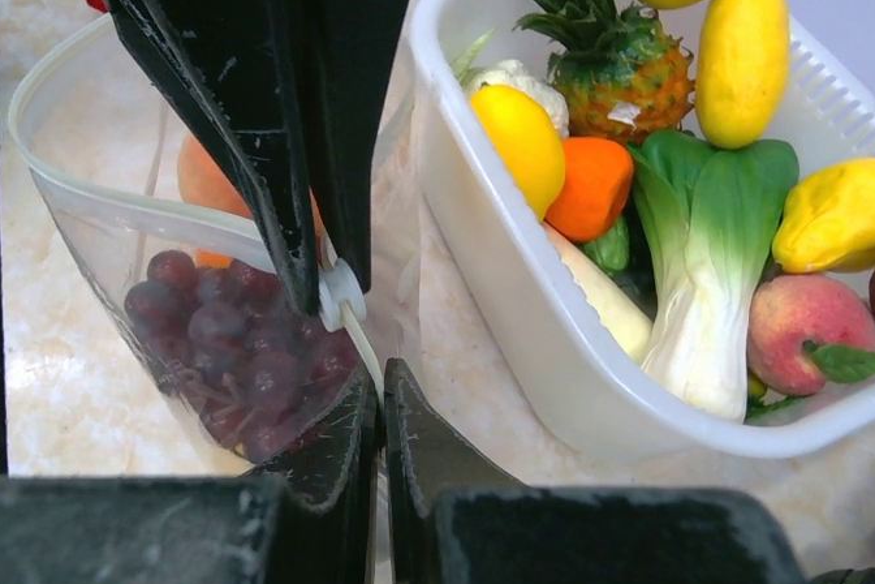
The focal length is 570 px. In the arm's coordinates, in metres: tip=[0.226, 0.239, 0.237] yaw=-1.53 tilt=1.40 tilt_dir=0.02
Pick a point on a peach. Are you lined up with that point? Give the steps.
Peach: pixel (810, 312)
Going straight down, the gripper lands at: (328, 512)
Gap right in the picture ≈ 0.258 m
Gap up in the picture ≈ 0.093 m
Picture right, in the arm's axes = (cos(yaw), sin(yaw)) = (cos(-1.53), sin(-1.53)) = (0.041, -0.999)
Picture up, in the arm's axes = (-sin(yaw), cos(yaw)) = (0.999, 0.041)
Move = gap right * picture right + gap up * picture up = 0.258 * (0.041, -0.999) + 0.093 * (0.999, 0.041) = (0.103, -0.254) m
New position = tip + move = (0.226, 0.239) + (0.103, -0.254) = (0.329, -0.015) m
Length of the move = sqrt(0.103^2 + (-0.254)^2) = 0.274 m
Lined up (within 0.02 m)? 0.274 >= 0.02, so no
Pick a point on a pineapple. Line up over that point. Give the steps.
Pineapple: pixel (619, 71)
Going straight down, the gripper lands at: (328, 512)
Gap right in the picture ≈ 0.176 m
Gap up in the picture ≈ 0.275 m
Picture right, in the arm's axes = (cos(yaw), sin(yaw)) = (cos(-1.53), sin(-1.53)) = (0.041, -0.999)
Picture up, in the arm's axes = (-sin(yaw), cos(yaw)) = (0.999, 0.041)
Move = gap right * picture right + gap up * picture up = 0.176 * (0.041, -0.999) + 0.275 * (0.999, 0.041) = (0.282, -0.165) m
New position = tip + move = (0.226, 0.239) + (0.282, -0.165) = (0.508, 0.074) m
Length of the move = sqrt(0.282^2 + (-0.165)^2) = 0.327 m
Lined up to begin with (within 0.02 m)? 0.327 >= 0.02, so no
